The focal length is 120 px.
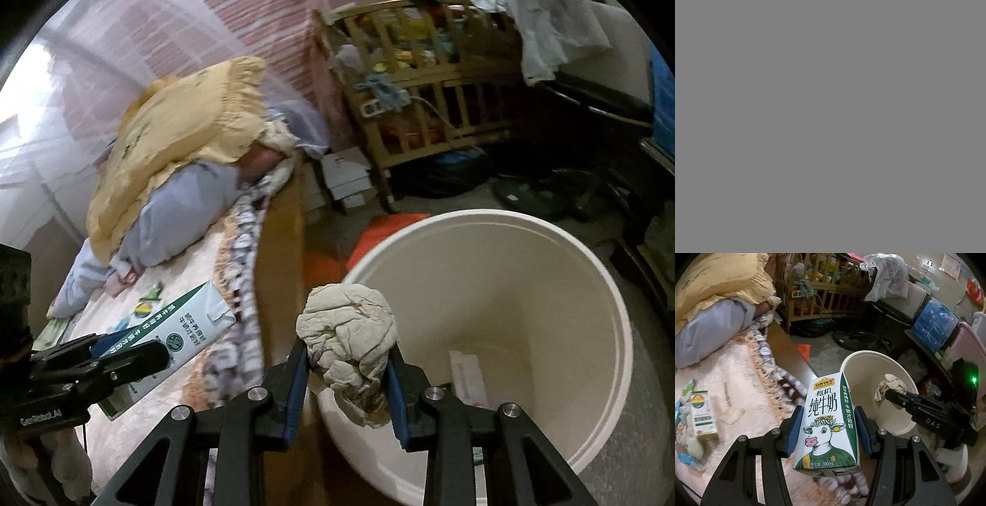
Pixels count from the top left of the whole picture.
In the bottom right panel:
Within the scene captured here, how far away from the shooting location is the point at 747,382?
20.7cm

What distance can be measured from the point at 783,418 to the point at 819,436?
11.5 cm

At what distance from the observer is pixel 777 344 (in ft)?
0.984

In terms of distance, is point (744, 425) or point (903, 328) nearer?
point (744, 425)

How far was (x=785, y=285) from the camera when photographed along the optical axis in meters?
0.657

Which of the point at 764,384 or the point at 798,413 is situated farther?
the point at 764,384

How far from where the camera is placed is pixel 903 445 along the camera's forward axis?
63 millimetres

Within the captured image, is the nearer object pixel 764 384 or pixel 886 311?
pixel 764 384

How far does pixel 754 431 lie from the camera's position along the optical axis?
0.155 meters

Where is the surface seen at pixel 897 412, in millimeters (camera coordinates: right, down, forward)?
(242, 115, 359)

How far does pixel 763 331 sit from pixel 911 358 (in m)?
1.024

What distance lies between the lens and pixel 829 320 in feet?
3.445

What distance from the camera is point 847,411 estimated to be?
0.101 m

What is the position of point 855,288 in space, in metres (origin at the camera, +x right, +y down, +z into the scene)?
(0.256, -0.876, 0.876)

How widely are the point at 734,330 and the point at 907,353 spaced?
1116 mm

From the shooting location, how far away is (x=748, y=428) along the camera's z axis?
156 millimetres

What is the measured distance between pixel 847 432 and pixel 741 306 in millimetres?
375

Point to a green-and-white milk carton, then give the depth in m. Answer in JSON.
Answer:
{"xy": [827, 420], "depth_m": 0.097}
